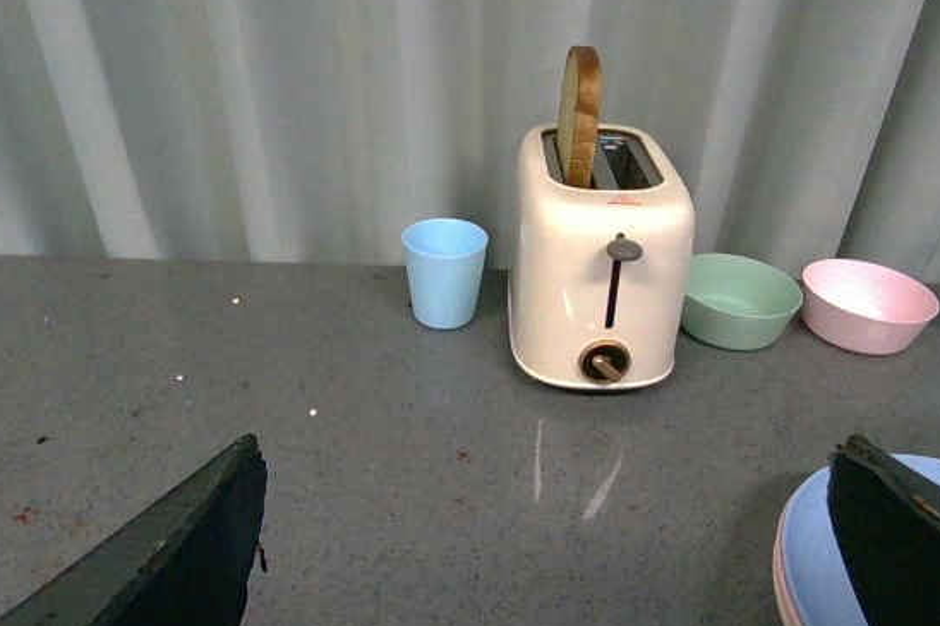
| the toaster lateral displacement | Right by 74 millimeters. |
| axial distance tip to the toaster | 362 millimeters. |
